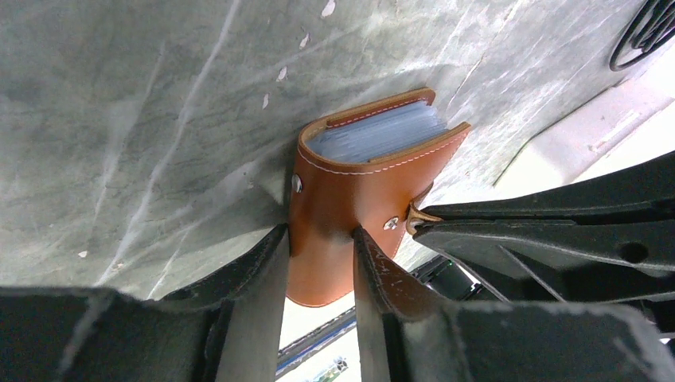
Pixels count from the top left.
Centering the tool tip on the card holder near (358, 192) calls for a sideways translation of 0.014 meters right.
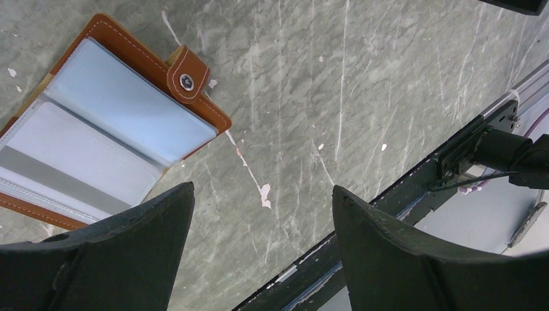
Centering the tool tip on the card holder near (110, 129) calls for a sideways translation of 0.110 meters left.
